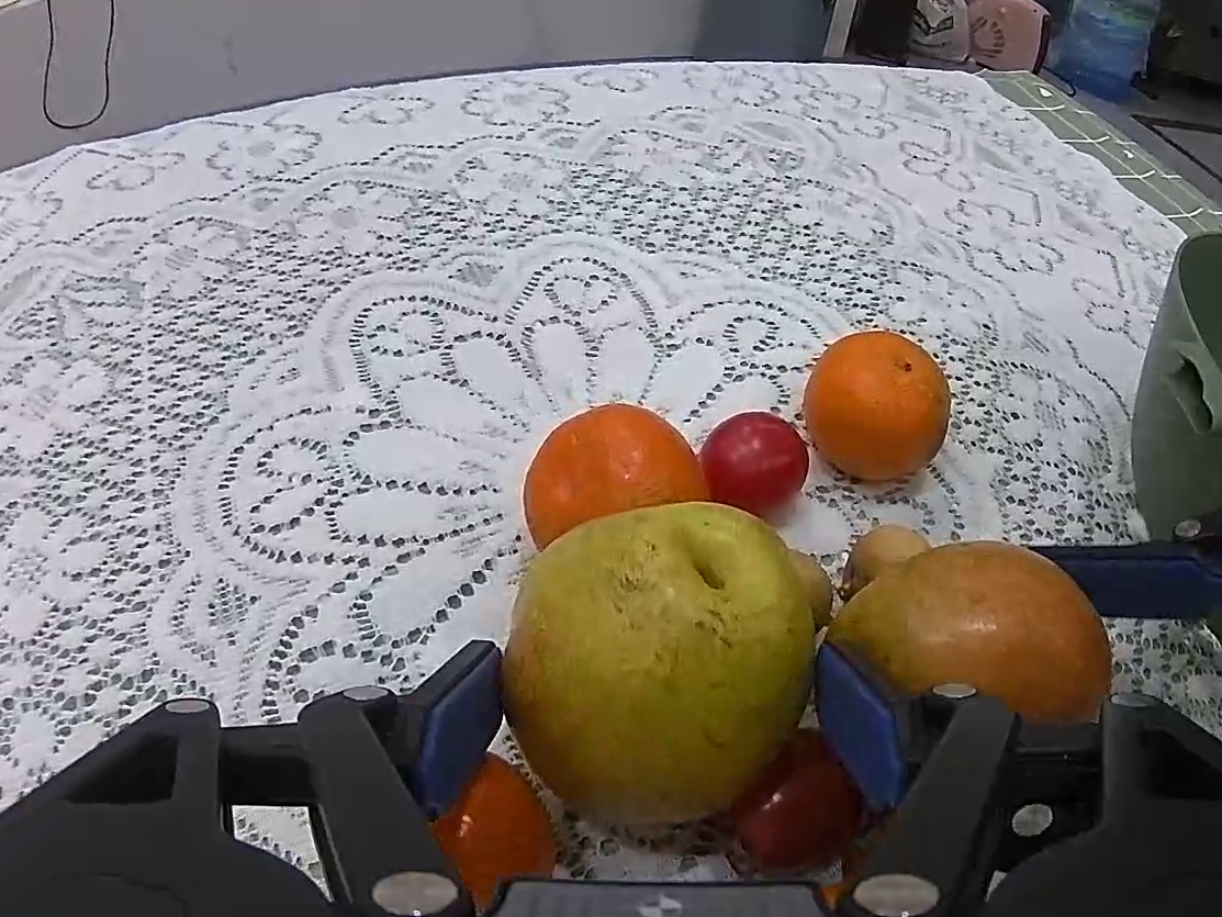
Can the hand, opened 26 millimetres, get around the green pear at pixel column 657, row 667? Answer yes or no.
no
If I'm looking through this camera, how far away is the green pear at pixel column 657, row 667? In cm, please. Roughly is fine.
13 centimetres
